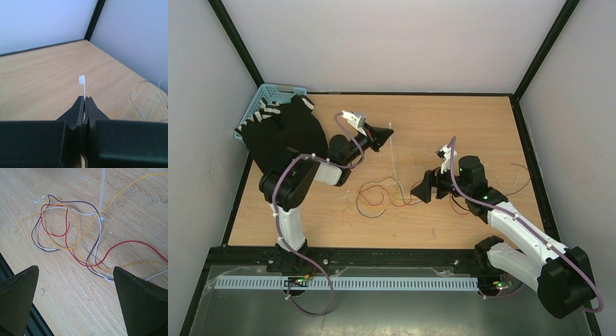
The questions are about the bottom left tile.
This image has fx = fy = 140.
Operator: Can you estimate how far the wooden table at (142, 207) is from the point at (145, 254)?
Robot: Best guess: 87 mm.
Operator: Tell me how far into the scene the point at (166, 320) sits, measured from the camera.
Robot: Estimated at 63 mm.
Operator: the depth at the wooden table at (142, 207)?
Robot: It's about 250 mm away.
